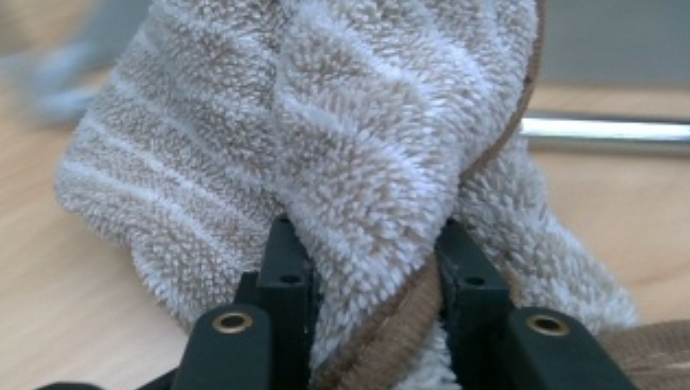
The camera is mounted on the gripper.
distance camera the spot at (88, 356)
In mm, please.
approximately 114 millimeters

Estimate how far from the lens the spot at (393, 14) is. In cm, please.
approximately 9.3 centimeters

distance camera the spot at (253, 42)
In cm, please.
approximately 10.2 centimeters

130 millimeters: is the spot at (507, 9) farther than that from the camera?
no

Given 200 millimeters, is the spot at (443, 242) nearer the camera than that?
yes

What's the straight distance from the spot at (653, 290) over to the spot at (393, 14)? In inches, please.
approximately 3.7 inches

